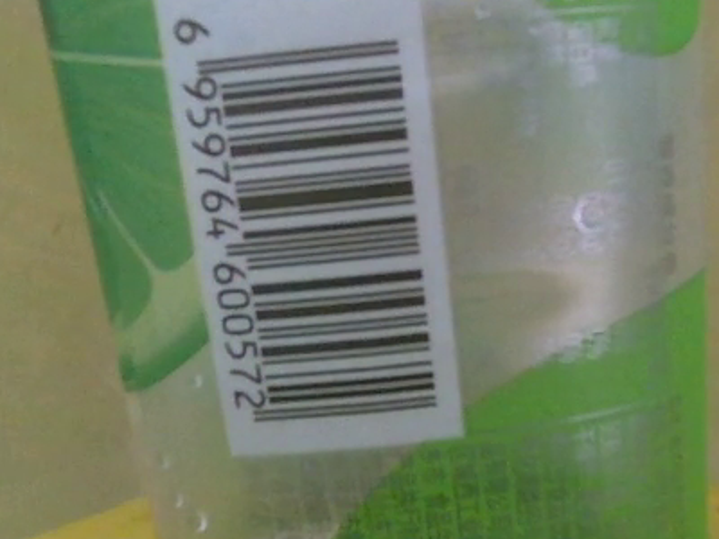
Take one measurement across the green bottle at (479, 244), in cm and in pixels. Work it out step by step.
Real span: about 4.7 cm
Edge pixels: (95, 248), (701, 243)
Apparent span = sqrt((701 - 95)^2 + (248 - 243)^2) = 606 px
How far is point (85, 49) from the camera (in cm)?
4.8
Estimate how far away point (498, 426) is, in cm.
5.1
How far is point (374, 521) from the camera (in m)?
0.05
